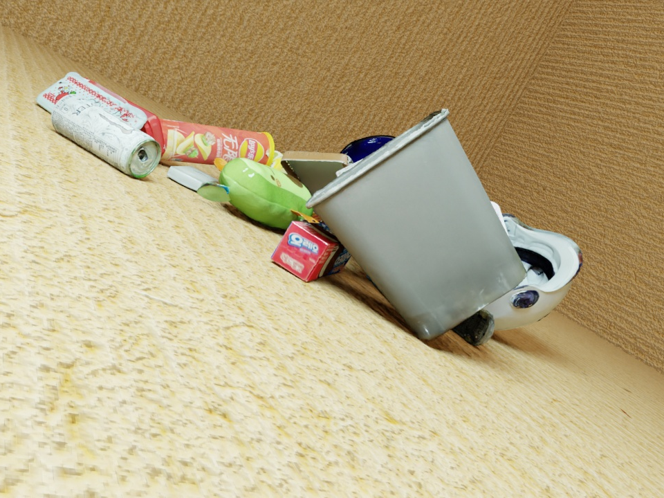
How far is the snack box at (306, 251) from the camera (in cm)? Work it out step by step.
Edges: (285, 231), (343, 268)
Physical size across the view ~ 9.2 cm
Size in the image = sqrt((343 - 285)**2 + (268 - 231)**2) = 69 px
Focal length ~ 630 px
Depth = focal length * physical size / size in the image = 630 * 9.2 / 69 = 84.0 cm
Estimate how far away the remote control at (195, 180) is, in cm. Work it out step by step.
Edges: (167, 172), (217, 180)
Physical size across the view ~ 8.2 cm
Size in the image = sqrt((217 - 167)**2 + (180 - 172)**2) = 51 px
Depth = focal length * physical size / size in the image = 630 * 8.2 / 51 = 101.3 cm
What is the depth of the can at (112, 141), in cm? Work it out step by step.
Edges: (55, 105), (156, 166)
Physical size across the view ~ 15.6 cm
Size in the image = sqrt((156 - 55)**2 + (166 - 105)**2) = 118 px
Depth = focal length * physical size / size in the image = 630 * 15.6 / 118 = 83.3 cm
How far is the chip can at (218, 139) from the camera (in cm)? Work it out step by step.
Edges: (163, 138), (275, 152)
Physical size across the view ~ 19.6 cm
Size in the image = sqrt((275 - 163)**2 + (152 - 138)**2) = 113 px
Depth = focal length * physical size / size in the image = 630 * 19.6 / 113 = 109.3 cm
